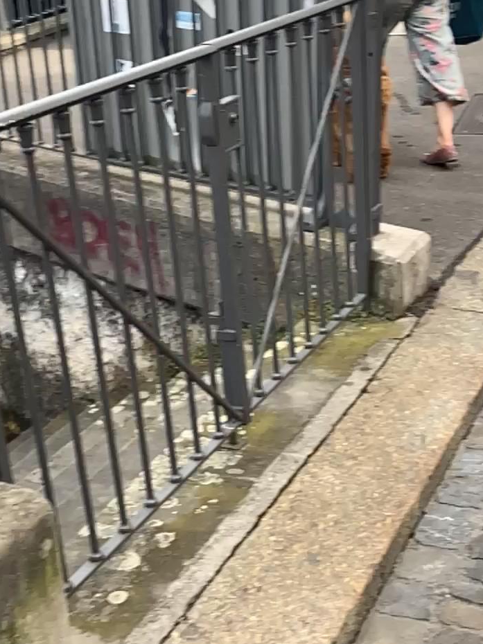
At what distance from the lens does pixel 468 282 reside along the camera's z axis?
153 inches

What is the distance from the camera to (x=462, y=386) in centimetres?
316

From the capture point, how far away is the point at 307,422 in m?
2.94

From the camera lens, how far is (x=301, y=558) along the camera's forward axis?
7.97 ft

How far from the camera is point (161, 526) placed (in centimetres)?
257

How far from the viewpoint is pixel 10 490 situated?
1.89 meters

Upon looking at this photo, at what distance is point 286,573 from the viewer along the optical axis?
238 centimetres

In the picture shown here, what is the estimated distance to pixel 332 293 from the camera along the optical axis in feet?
12.6
